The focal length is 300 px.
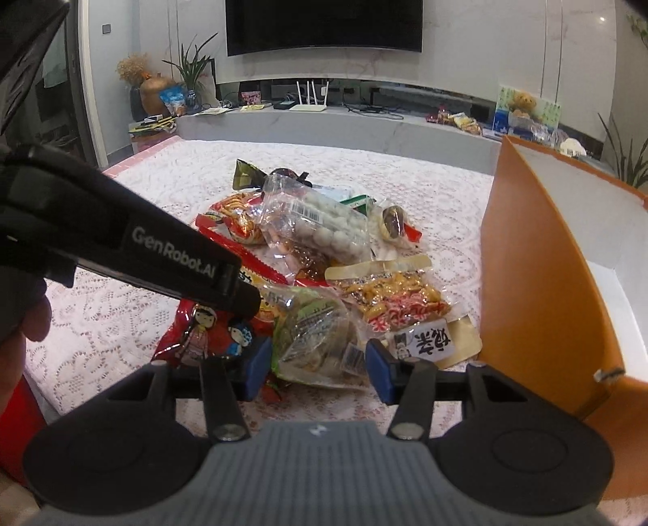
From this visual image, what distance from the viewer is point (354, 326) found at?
0.473 feet

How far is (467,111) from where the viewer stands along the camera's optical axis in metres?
1.34

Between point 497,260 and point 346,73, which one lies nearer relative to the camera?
point 497,260

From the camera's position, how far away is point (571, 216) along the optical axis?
247 millimetres

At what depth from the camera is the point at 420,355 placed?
0.18 metres

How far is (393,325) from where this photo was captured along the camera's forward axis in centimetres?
18.3

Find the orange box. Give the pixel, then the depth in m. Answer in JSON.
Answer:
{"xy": [527, 283], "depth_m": 0.126}

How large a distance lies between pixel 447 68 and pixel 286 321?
5.441 ft

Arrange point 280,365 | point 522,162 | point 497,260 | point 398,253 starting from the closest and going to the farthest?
point 280,365 → point 522,162 → point 497,260 → point 398,253

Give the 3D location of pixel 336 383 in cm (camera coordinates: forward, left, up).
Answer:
(14.6, -0.8, -5.5)

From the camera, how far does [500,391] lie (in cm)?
7.0

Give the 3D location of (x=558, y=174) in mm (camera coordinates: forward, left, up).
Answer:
(230, -246, 102)

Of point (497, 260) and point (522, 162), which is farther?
point (497, 260)

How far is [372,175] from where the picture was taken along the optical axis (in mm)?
418

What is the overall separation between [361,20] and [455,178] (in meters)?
1.33

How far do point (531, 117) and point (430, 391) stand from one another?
1696 millimetres

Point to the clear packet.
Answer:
(316, 344)

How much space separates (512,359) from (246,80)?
6.840 feet

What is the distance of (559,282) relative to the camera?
0.293 feet
